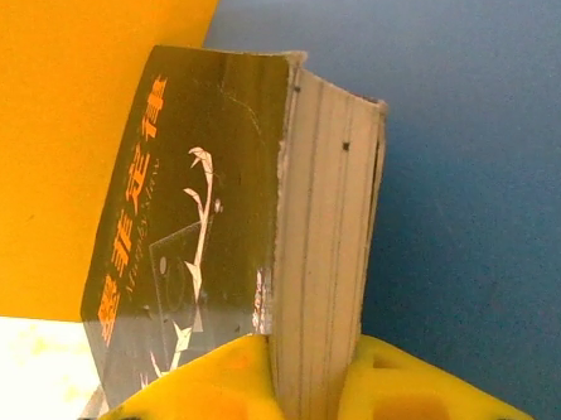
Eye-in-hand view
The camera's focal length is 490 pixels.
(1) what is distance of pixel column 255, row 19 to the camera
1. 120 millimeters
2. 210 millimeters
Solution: 2
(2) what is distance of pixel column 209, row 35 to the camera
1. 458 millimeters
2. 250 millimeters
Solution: 2
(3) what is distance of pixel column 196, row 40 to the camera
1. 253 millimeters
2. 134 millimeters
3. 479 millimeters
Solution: 1
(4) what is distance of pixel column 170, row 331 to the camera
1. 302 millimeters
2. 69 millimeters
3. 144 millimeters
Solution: 3
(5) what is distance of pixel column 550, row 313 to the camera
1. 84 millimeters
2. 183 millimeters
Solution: 1
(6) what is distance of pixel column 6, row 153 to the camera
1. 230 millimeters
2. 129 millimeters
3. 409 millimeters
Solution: 1
